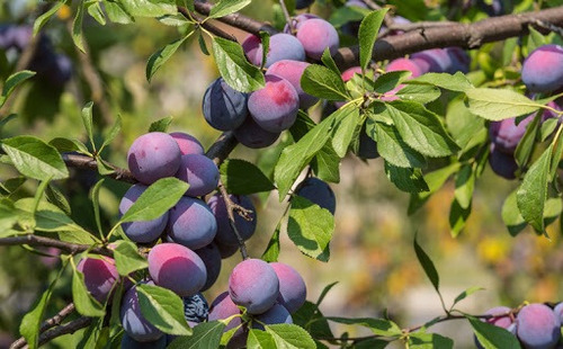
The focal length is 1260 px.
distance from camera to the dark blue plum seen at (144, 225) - 88.2 cm
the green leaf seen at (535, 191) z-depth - 97.0 cm
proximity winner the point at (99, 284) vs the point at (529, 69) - the point at (99, 284)
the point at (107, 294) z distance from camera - 87.4 cm
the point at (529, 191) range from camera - 97.2 cm
